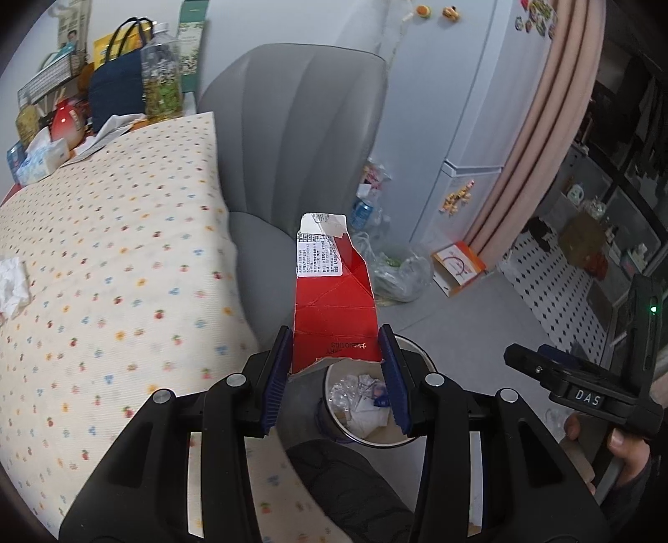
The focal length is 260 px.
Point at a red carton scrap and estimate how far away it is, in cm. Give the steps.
Position in the image: (335, 308)
Edge pixels: (296, 294), (370, 285)
Span in the image = √((370 - 296)² + (294 - 285)²) = 75 px
Physical span ≈ 4.4 cm
Distance from the camera = focal length · physical span / span in the image = 260 · 4.4 / 75 = 15.3 cm
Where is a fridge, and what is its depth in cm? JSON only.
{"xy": [462, 83], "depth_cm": 57.9}
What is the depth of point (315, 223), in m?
0.17
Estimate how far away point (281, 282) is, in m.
0.55
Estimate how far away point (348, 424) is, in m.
0.59
